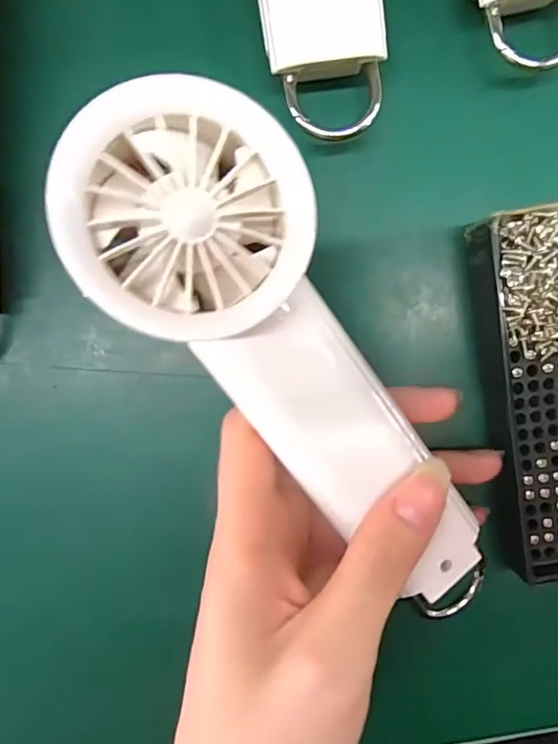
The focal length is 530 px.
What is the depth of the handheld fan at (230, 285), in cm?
15.7
